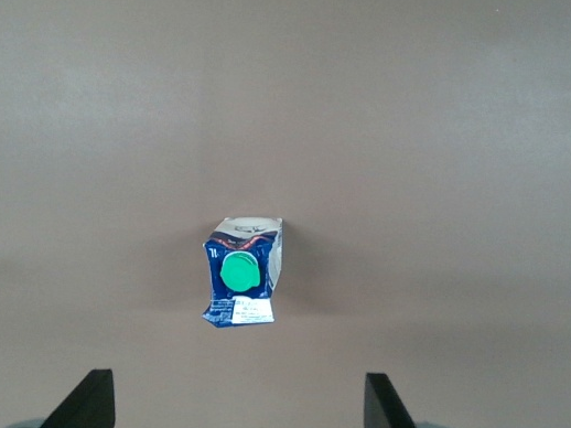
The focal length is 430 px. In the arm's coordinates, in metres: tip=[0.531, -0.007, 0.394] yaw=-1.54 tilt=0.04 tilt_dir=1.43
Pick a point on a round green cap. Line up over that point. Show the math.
Round green cap: pixel (240, 267)
Going straight down, the gripper lands at: (267, 270)
Error right in the image ≈ -0.022 m
Error up in the image ≈ 0.005 m
Image right, in the arm's axes = (cos(yaw), sin(yaw)) = (cos(-1.54), sin(-1.54)) = (0.031, -1.000)
Image up, in the arm's axes = (-sin(yaw), cos(yaw)) = (1.000, 0.031)
Move = error right · image right + error up · image up = -0.022 · (0.031, -1.000) + 0.005 · (1.000, 0.031) = (0.004, 0.022) m
Target = tip + move = (0.531, -0.007) + (0.004, 0.022) = (0.535, 0.015) m
Length of the move = √(0.004² + 0.022²) = 0.022 m
Already lined up (within 0.02 m)? 0.022 ≥ 0.02, so no
